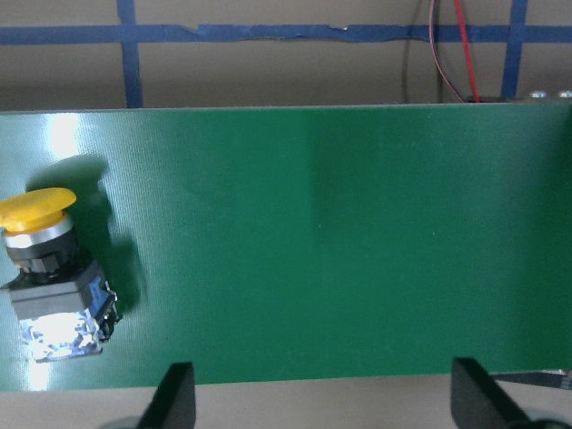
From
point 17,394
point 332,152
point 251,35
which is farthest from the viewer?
point 17,394

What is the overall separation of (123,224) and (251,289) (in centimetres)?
7.4

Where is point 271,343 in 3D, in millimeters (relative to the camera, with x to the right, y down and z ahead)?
(-8, 71, 233)

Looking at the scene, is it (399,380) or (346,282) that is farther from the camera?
(399,380)

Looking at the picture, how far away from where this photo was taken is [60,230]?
7.73 inches

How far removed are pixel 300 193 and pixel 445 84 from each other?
0.129 m

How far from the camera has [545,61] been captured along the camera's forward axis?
0.265 m

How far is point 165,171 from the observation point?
0.209 meters

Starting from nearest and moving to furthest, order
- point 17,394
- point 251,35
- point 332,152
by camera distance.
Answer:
point 332,152
point 251,35
point 17,394

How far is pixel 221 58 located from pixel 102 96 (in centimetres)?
7.7

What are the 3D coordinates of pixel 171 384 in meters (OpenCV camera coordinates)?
(-0.035, 0.052, 0.129)

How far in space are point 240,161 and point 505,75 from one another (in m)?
0.182

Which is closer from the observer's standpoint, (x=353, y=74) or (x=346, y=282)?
(x=346, y=282)

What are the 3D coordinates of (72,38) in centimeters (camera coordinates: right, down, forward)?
(-12.8, -10.5, 25.3)

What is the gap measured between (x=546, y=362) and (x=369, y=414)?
0.481 feet

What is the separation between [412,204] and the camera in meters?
0.219

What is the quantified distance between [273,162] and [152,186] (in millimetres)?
61

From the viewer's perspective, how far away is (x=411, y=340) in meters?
0.236

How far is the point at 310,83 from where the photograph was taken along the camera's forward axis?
0.264 metres

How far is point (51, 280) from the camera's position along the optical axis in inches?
7.67

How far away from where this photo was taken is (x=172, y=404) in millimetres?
119

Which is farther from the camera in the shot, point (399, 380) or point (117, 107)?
point (399, 380)

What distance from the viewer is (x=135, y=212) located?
214 mm
